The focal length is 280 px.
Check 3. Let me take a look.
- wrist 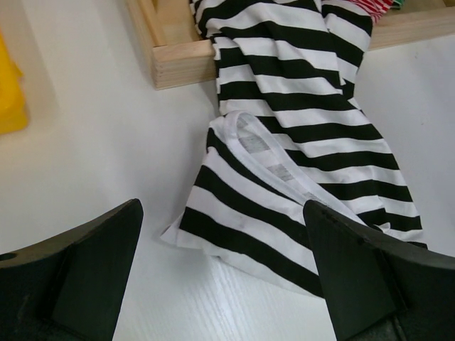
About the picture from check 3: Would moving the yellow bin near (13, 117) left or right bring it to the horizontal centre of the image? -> right
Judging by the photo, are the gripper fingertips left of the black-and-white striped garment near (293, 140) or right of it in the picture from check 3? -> left
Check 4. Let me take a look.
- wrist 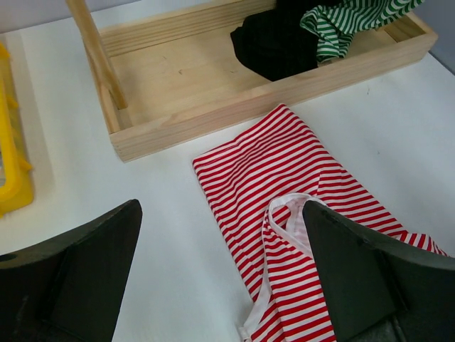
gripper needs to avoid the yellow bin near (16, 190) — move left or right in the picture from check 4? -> right
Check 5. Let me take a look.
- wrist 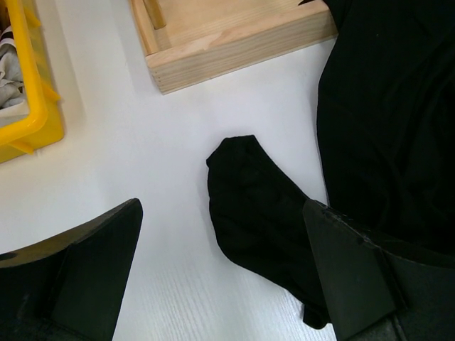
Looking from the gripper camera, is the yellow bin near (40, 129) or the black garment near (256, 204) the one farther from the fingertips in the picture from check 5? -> the yellow bin
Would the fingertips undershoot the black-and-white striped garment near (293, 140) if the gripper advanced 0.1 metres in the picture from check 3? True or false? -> true
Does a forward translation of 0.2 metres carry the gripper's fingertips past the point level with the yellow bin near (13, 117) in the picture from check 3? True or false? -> true
